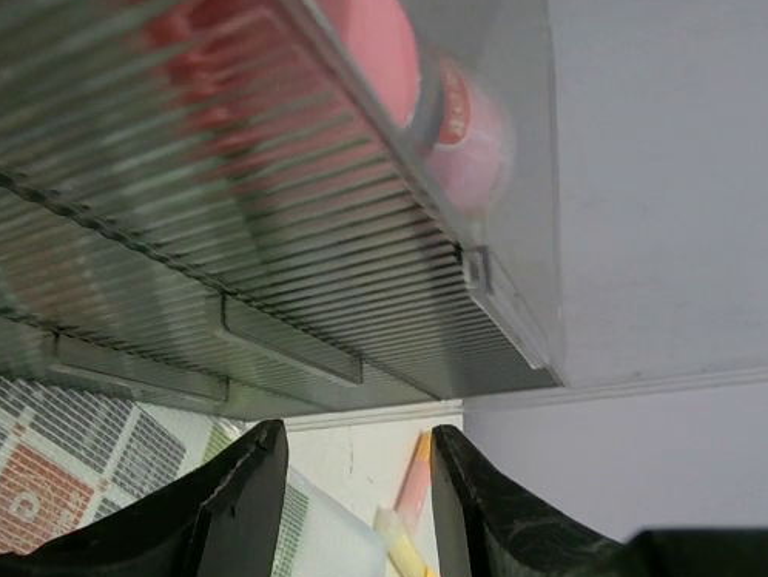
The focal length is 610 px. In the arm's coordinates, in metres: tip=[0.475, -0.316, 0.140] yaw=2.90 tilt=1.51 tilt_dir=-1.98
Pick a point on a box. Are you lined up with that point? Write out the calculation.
Box: pixel (205, 222)
Where the gripper would land if lowered straight down: (16, 485)
Offset right in the picture ≈ -0.071 m, ignoring height (the point only appears right of the landing spot because of the viewpoint)
Offset up in the picture ≈ 0.007 m
Picture right, in the arm's axes = (cos(yaw), sin(yaw)) = (cos(2.90), sin(2.90)) = (-0.971, 0.239)
Picture up, in the arm's axes = (-sin(yaw), cos(yaw)) = (-0.239, -0.971)
Move = offset right × picture right + offset up × picture up = -0.071 × (-0.971, 0.239) + 0.007 × (-0.239, -0.971) = (0.067, -0.024) m
New position = tip + move = (0.475, -0.316) + (0.067, -0.024) = (0.542, -0.340) m
Length of the move = √(0.067² + (-0.024)²) = 0.071 m
Lined up (within 0.02 m)? 0.071 ≥ 0.02, so no
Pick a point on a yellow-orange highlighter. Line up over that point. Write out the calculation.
Yellow-orange highlighter: pixel (410, 562)
Where the gripper would land if lowered straight down: (16, 485)
Offset right in the picture ≈ 0.324 m
Offset up in the picture ≈ 0.038 m, ignoring height (the point only appears below the landing spot because of the viewpoint)
Picture right, in the arm's axes = (cos(yaw), sin(yaw)) = (cos(2.90), sin(2.90)) = (-0.971, 0.239)
Picture up, in the arm's axes = (-sin(yaw), cos(yaw)) = (-0.239, -0.971)
Move = offset right × picture right + offset up × picture up = 0.324 × (-0.971, 0.239) + 0.038 × (-0.239, -0.971) = (-0.324, 0.041) m
New position = tip + move = (0.475, -0.316) + (-0.324, 0.041) = (0.151, -0.275) m
Length of the move = √((-0.324)² + 0.041²) = 0.327 m
Lined up already (within 0.02 m)? 0.327 ≥ 0.02, so no
